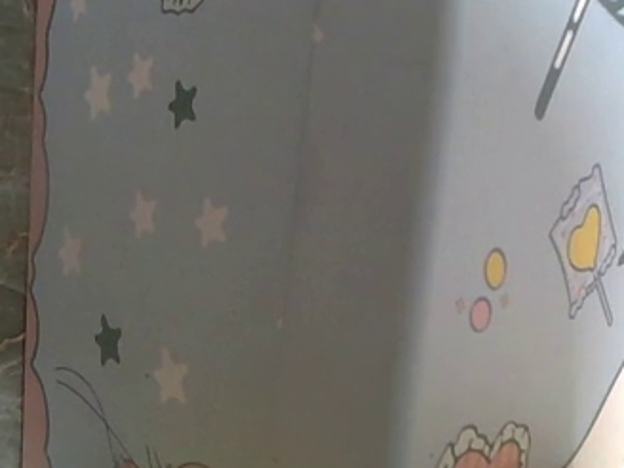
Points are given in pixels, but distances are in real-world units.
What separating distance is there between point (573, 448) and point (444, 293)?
1.53 inches

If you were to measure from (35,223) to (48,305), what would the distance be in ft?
0.040

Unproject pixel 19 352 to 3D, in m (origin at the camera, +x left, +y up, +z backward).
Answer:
(0.046, -0.019, -0.116)

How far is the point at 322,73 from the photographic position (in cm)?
6.5

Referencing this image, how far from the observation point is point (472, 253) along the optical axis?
0.064 metres

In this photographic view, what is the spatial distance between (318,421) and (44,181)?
6.0 centimetres

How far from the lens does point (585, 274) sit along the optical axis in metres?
0.080

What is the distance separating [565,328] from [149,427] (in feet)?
0.164

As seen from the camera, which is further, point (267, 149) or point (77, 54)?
point (77, 54)

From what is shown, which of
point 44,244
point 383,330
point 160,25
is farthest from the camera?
point 44,244

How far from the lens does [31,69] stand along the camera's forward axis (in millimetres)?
109

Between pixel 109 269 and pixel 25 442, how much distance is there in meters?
0.042

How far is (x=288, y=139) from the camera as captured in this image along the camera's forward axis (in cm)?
6.9

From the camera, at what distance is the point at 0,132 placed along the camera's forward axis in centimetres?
10.7

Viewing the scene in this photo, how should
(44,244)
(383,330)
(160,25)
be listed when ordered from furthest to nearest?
(44,244) > (160,25) > (383,330)

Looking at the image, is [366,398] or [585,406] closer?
[366,398]

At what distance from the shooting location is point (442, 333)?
6.3 cm

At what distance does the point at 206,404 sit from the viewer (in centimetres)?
8.1

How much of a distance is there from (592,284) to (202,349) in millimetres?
43

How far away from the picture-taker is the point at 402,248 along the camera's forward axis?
0.060 meters

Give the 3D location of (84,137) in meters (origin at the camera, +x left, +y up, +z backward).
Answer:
(0.030, 0.013, -0.098)

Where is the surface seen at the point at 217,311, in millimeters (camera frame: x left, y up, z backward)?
(10, -8, -79)

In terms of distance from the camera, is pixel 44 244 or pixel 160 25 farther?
pixel 44 244
